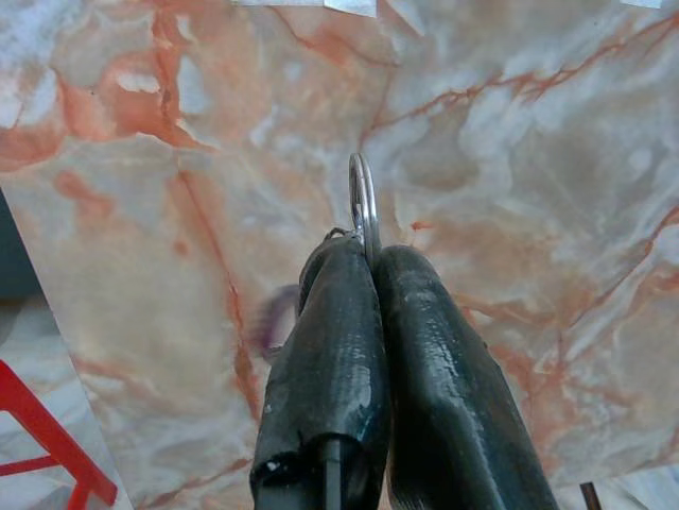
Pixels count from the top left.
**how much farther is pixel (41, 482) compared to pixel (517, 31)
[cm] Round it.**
About 58 cm.

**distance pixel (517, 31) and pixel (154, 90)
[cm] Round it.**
Estimated: 25 cm.

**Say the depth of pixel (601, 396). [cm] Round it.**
Looks like 55 cm.

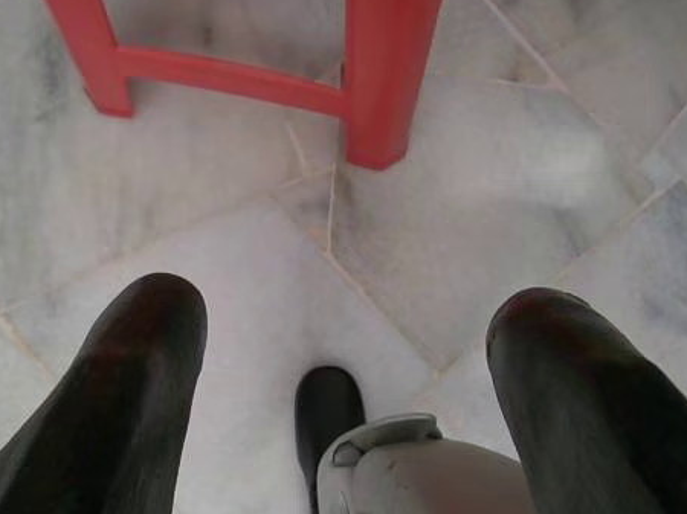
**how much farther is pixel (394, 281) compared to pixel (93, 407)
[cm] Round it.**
About 60 cm.

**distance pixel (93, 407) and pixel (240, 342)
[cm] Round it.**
Estimated: 59 cm.

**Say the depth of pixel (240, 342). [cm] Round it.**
Looks like 64 cm.

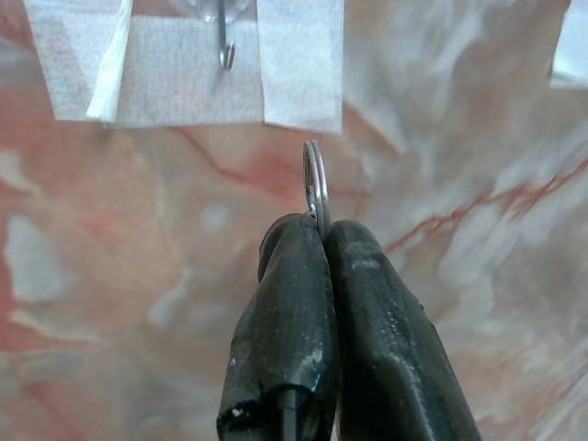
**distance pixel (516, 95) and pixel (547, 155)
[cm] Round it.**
Estimated: 5 cm.

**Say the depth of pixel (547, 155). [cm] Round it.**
Looks like 21 cm.

